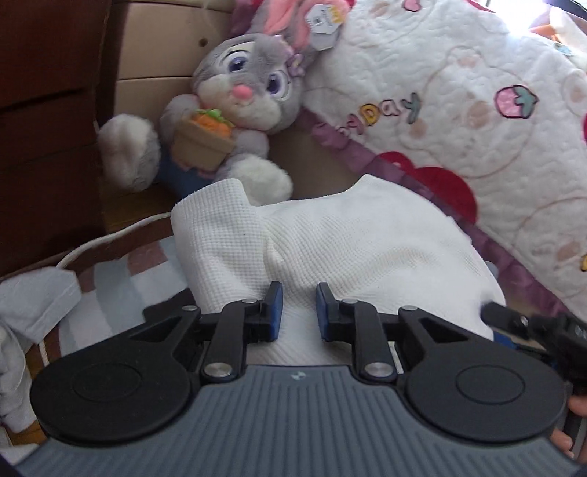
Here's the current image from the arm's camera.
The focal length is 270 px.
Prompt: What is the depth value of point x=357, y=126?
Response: About 46.5 centimetres.

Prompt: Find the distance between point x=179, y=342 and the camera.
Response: About 7.4 centimetres.

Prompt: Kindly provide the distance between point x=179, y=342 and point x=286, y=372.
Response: About 3.4 centimetres.

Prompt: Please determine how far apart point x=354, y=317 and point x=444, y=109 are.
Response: About 42.7 centimetres.

